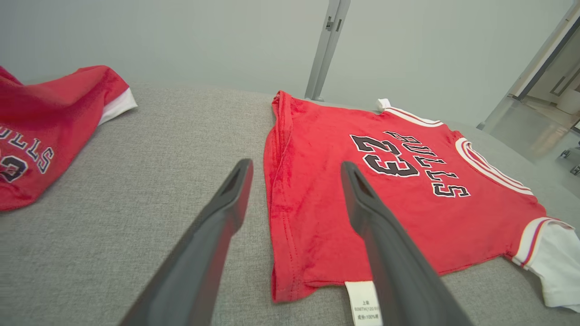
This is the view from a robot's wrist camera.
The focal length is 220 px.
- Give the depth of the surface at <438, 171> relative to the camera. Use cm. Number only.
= 31.9
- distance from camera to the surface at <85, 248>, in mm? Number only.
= 152
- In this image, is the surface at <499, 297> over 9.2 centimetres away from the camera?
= Yes.
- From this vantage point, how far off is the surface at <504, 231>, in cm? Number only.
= 24.8
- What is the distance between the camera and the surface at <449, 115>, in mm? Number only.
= 1012
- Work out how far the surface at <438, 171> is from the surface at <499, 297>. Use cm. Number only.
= 16.5
